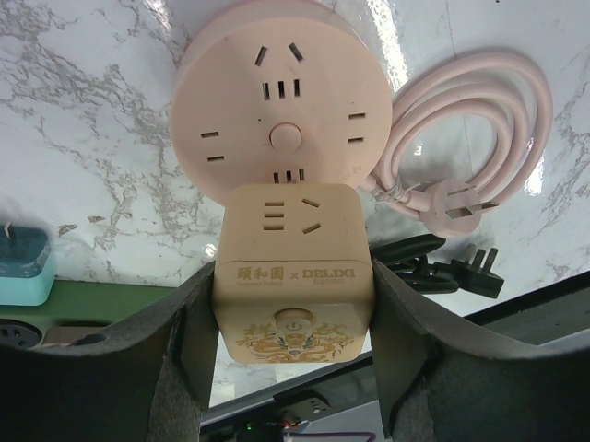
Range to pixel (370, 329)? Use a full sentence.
In this image, the depth of pixel (370, 329) is roughly 5.1 in.
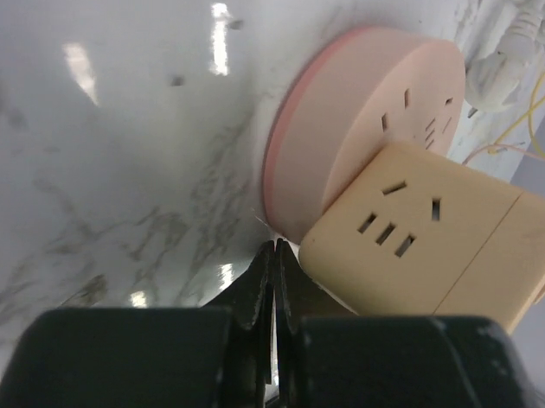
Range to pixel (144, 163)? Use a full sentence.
In this image, the depth of pixel (144, 163) is roughly 3.6 in.
